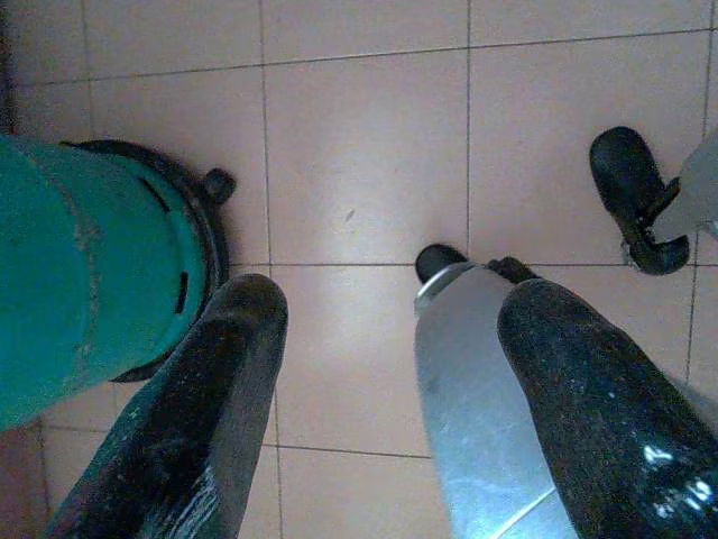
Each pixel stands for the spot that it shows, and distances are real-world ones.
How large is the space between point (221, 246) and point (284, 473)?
15.11 inches

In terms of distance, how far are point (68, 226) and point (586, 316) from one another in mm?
423

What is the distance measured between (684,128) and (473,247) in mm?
301

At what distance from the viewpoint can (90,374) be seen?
429mm

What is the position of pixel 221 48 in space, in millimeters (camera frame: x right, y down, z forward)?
(-203, -309, 647)

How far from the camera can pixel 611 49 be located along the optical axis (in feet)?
1.88

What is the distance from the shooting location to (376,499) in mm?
699

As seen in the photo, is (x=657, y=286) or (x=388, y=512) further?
(x=388, y=512)

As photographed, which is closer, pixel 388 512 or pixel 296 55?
pixel 296 55

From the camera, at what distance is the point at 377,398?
2.216 feet

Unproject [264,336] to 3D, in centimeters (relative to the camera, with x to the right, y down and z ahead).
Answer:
(-1.8, 1.3, 8.0)

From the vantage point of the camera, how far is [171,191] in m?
0.58

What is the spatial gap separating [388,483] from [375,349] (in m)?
0.21

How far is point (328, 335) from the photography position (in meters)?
0.68

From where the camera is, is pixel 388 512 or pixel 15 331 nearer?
pixel 15 331

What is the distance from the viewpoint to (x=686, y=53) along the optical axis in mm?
559

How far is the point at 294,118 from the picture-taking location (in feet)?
2.11

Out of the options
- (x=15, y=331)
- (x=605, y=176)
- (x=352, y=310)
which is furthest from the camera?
(x=352, y=310)

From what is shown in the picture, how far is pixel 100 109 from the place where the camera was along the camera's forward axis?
0.70 m

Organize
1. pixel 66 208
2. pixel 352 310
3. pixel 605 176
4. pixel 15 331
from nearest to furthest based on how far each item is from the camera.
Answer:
1. pixel 15 331
2. pixel 66 208
3. pixel 605 176
4. pixel 352 310

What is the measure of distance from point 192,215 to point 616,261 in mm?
567

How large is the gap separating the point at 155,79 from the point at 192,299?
343 mm

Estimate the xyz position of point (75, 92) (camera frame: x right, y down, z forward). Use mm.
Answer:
(-448, -267, 700)
